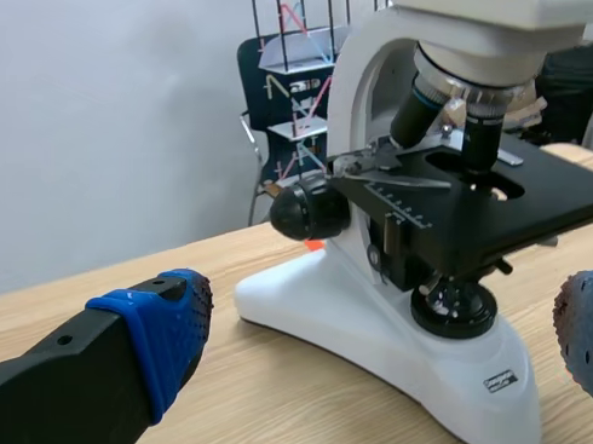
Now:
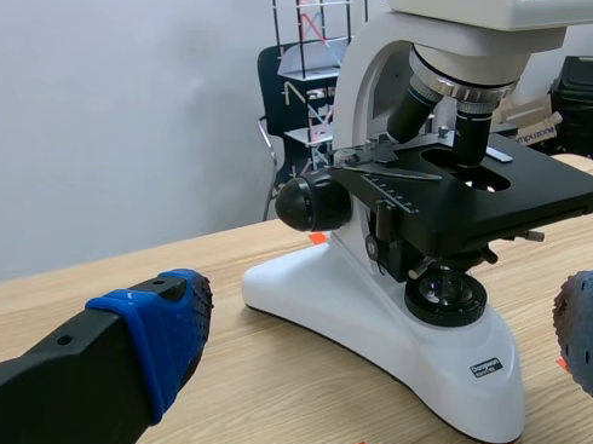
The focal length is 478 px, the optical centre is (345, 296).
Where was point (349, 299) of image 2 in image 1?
[350, 310]
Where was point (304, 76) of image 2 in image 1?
[286, 69]
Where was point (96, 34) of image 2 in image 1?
[66, 30]
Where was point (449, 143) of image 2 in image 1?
[455, 146]
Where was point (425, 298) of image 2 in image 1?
[433, 309]
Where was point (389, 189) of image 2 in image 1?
[396, 200]
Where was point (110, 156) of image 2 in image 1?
[88, 158]
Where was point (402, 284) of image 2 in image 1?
[407, 294]
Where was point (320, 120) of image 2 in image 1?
[303, 113]
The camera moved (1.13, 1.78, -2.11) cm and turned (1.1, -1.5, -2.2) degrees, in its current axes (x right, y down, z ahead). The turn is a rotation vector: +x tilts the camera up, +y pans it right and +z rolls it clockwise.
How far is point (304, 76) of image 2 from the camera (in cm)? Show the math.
Same point in image 1: (286, 69)
Lens distortion: small
Without the rotation = (286, 69) rotated by (-1.1, 1.5, 2.2) degrees = (308, 79)
Disparity in x = 308 - 304 = 4 px, too small to triangulate
Depth ≈ 123.8 cm
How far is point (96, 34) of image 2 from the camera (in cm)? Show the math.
Same point in image 1: (66, 30)
Lens distortion: small
Without the rotation = (66, 30) rotated by (-1.1, 1.5, 2.2) degrees = (95, 36)
Disparity in y = 36 - 34 = 2 px, too small to triangulate
Depth ≈ 119.4 cm
